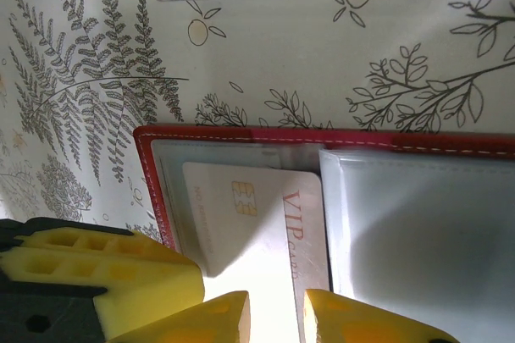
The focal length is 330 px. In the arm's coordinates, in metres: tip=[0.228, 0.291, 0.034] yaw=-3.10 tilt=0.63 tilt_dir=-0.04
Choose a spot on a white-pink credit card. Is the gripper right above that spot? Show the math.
White-pink credit card: at (255, 210)
Where the gripper would land: (310, 272)
Offset right in the picture ≈ -0.020 m
Offset up in the picture ≈ 0.018 m
Picture right, in the arm's axes = (cos(yaw), sin(yaw)) = (cos(-3.10), sin(-3.10)) = (-0.999, -0.042)
Picture up, in the arm's axes = (-sin(yaw), cos(yaw)) = (0.042, -0.999)
Move = offset right × picture right + offset up × picture up = -0.020 × (-0.999, -0.042) + 0.018 × (0.042, -0.999) = (0.021, -0.017) m
New position = tip + move = (0.228, 0.291) + (0.021, -0.017) = (0.249, 0.274) m
Distance to move = √(0.021² + (-0.017)²) = 0.027 m
Lined up (within 0.02 m)? 0.027 ≥ 0.02, so no
